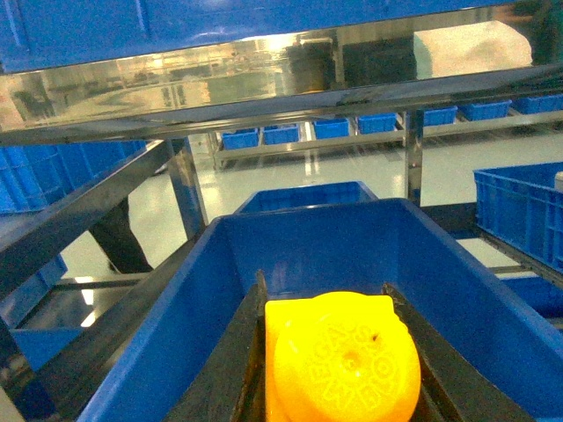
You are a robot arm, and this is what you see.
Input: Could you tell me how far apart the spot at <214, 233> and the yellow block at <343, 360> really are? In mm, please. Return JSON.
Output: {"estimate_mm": 562}
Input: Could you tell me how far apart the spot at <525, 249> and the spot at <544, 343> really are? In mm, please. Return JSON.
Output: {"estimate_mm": 617}
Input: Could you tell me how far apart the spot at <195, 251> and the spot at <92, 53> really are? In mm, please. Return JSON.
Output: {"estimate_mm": 314}
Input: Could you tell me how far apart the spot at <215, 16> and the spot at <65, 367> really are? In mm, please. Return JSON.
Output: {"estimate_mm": 516}
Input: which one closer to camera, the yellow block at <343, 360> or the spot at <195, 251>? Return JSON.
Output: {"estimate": "yellow block at <343, 360>"}
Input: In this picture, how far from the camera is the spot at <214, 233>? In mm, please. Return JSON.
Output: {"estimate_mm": 610}
